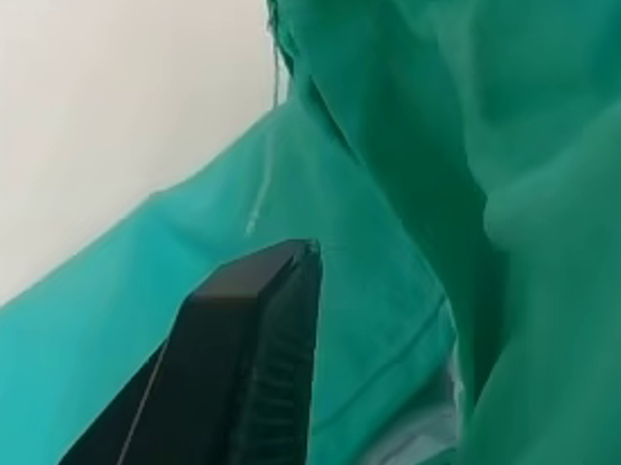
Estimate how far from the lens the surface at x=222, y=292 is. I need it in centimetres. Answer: 8.5 centimeters from the camera.
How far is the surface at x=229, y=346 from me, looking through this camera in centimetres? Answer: Estimated at 7.7 centimeters.
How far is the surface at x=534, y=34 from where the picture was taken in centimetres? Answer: Somewhere near 8.1 centimeters.
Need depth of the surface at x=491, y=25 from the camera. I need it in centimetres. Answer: Approximately 8.3 centimeters.
